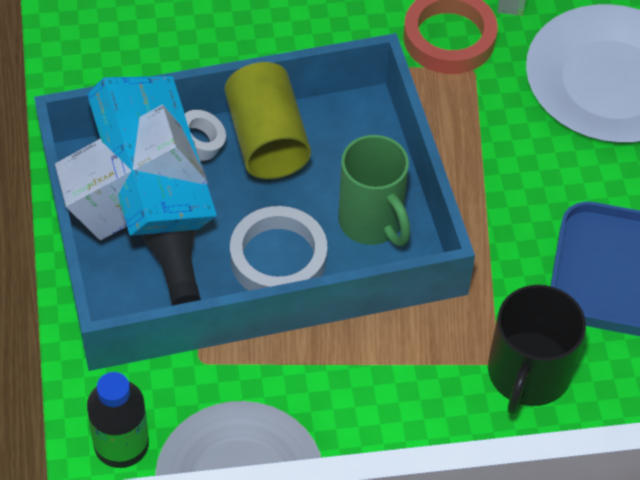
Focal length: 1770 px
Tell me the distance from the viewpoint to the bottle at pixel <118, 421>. 5.4 feet
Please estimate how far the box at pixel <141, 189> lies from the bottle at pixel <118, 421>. 0.8 feet
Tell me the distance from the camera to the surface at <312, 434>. 5.7 feet
